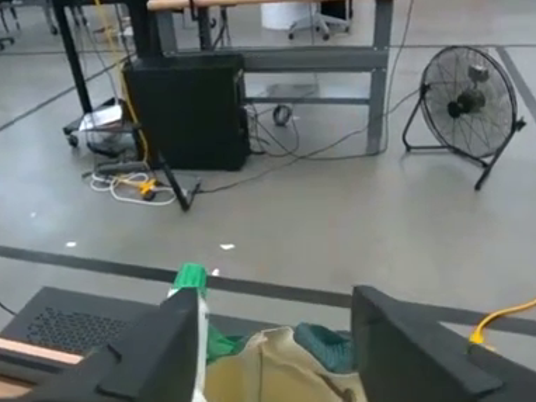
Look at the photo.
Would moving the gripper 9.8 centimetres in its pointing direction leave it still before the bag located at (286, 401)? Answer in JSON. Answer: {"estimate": false}
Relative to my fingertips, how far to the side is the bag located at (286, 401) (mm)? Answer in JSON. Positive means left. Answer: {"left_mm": -11}
